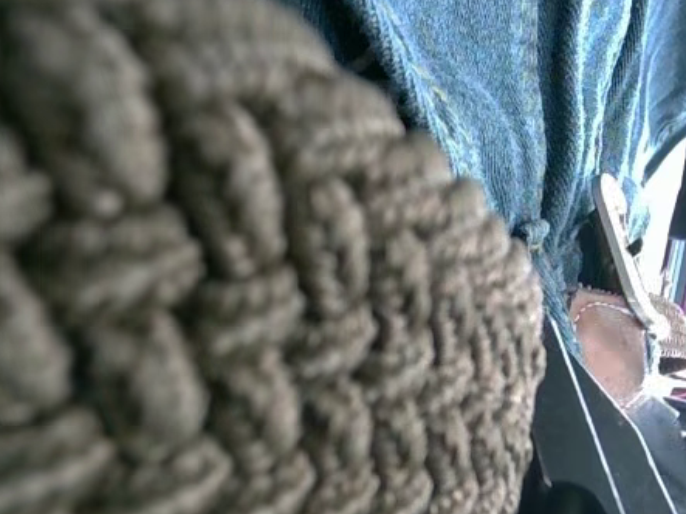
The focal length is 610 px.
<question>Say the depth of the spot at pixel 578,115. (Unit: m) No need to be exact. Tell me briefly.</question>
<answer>The z-distance from the camera to the spot at pixel 578,115 is 0.11m.</answer>
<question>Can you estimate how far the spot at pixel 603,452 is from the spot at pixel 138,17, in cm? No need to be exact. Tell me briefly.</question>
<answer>The distance of the spot at pixel 138,17 from the spot at pixel 603,452 is about 6cm.</answer>
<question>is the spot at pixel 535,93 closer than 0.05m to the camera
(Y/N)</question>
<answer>N</answer>
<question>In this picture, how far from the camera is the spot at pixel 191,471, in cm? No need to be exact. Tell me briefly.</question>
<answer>The spot at pixel 191,471 lies at roughly 4cm from the camera.</answer>
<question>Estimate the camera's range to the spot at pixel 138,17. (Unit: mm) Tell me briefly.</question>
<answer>Relative to the camera, the spot at pixel 138,17 sits at a depth of 43mm.</answer>
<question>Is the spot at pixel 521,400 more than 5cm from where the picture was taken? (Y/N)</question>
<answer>Y</answer>
